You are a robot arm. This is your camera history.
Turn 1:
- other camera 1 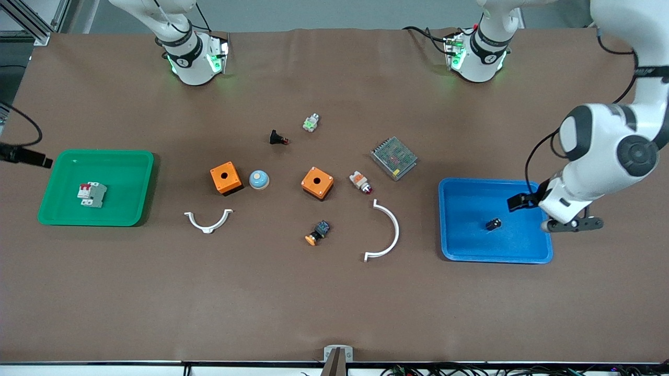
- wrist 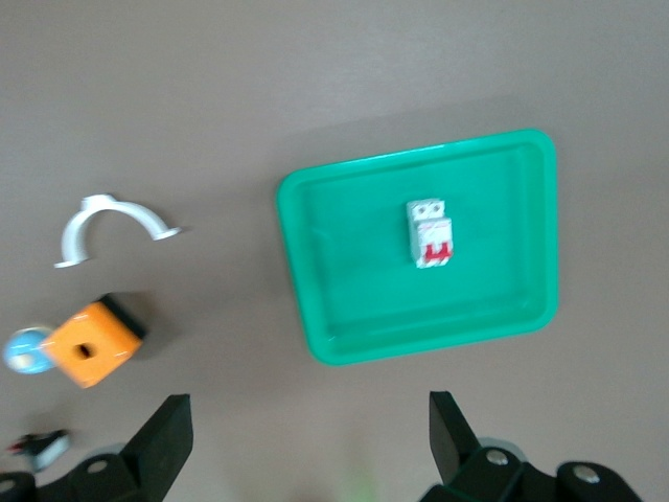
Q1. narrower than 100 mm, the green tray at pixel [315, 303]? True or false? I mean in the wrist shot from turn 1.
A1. False

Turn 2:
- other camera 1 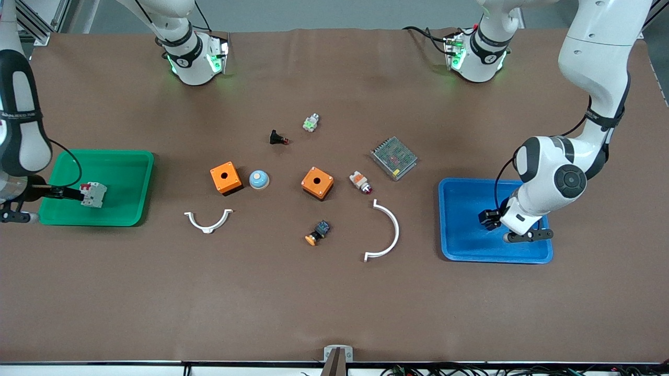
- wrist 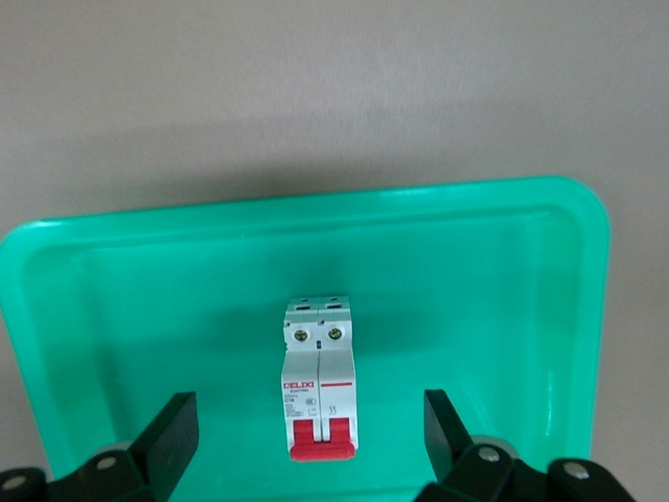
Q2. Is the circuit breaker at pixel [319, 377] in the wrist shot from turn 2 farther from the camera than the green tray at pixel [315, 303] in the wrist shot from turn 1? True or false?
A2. False

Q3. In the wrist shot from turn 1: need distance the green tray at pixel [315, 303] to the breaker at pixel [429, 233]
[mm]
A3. 173 mm

